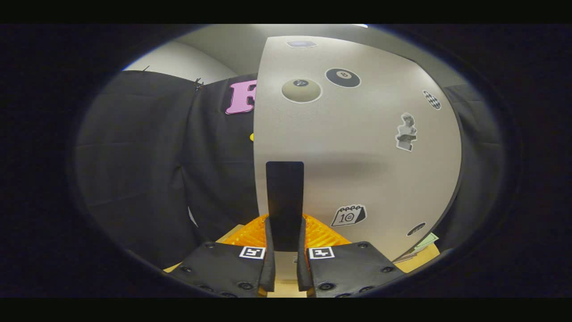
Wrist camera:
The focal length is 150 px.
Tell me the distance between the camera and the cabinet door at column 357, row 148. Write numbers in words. sixteen centimetres
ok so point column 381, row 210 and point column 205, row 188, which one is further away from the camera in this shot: point column 205, row 188
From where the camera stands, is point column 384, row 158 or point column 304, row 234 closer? point column 304, row 234
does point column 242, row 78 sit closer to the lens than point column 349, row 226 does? no
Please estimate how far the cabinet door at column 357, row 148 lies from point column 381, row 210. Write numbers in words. ten centimetres
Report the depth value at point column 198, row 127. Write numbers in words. fifty-one centimetres
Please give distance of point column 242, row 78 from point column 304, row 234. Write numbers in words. seventy-one centimetres
